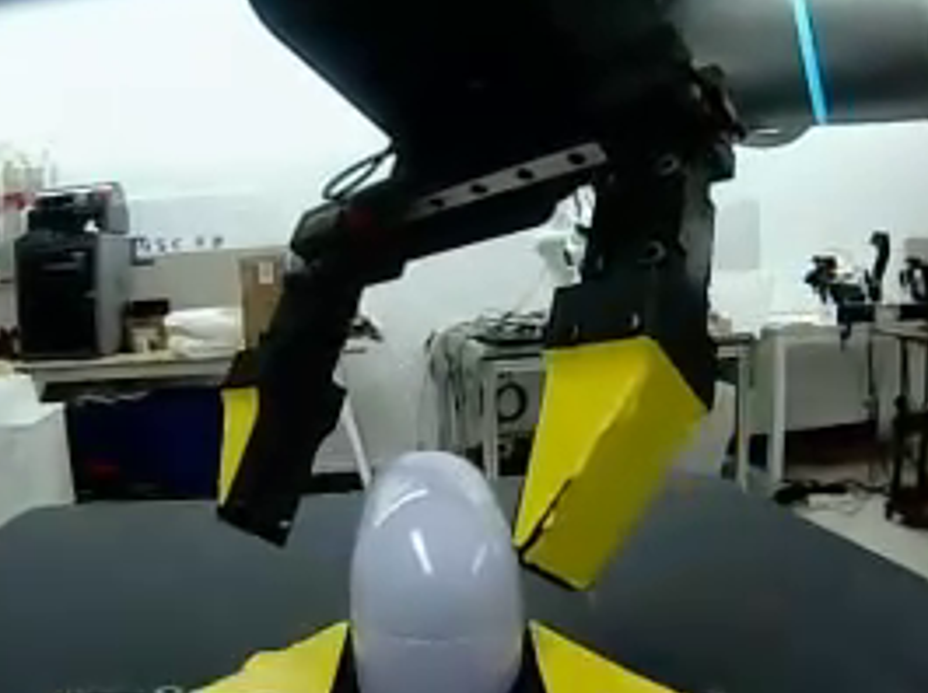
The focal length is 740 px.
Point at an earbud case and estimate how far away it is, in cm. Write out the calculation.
Pixel: (435, 600)
Opposite edges: (351, 628), (523, 628)
Size in pixels = 523 − 351 = 172 px
True size ≈ 2.4 cm
Distance from the camera = focal length × true size / size in pixels = 740 × 2.4 / 172 = 10.3 cm
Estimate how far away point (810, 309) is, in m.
3.091
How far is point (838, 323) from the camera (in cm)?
276.2
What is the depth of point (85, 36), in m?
2.884
